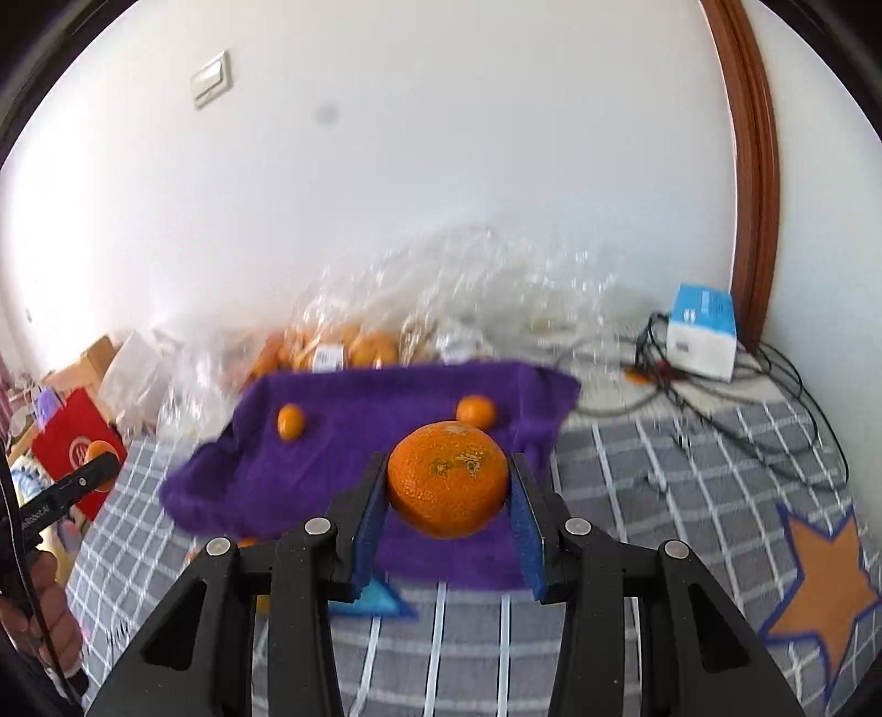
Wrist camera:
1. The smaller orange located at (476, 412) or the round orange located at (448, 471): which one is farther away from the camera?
the smaller orange
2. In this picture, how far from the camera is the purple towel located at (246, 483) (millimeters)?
around 293 millimeters
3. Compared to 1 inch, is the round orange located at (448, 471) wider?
yep
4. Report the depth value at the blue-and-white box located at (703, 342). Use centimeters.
around 29.5 centimeters
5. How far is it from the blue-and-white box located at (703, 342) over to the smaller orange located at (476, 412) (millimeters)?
around 265 millimeters
